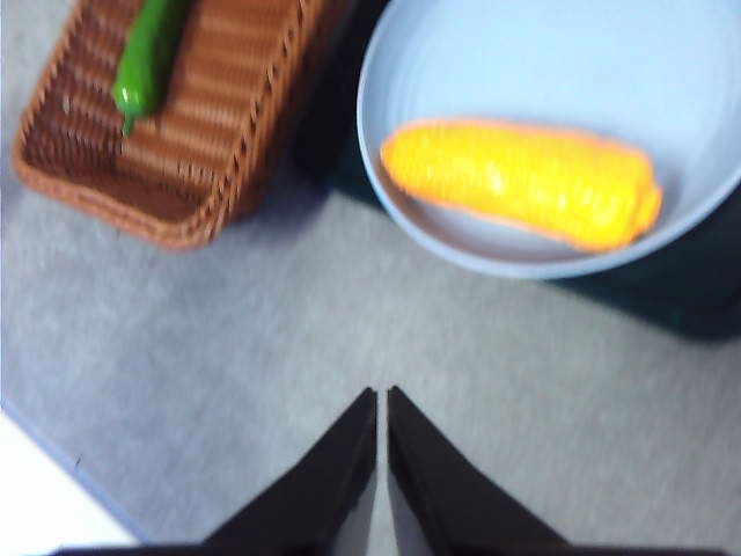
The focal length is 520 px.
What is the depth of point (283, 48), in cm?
28.3
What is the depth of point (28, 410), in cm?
38.5
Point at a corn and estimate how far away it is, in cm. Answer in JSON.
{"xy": [577, 188], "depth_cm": 22.0}
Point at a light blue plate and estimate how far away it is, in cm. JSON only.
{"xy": [642, 72], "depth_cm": 26.3}
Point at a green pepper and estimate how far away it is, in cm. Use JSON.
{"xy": [140, 87], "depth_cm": 35.9}
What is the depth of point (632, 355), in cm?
24.4
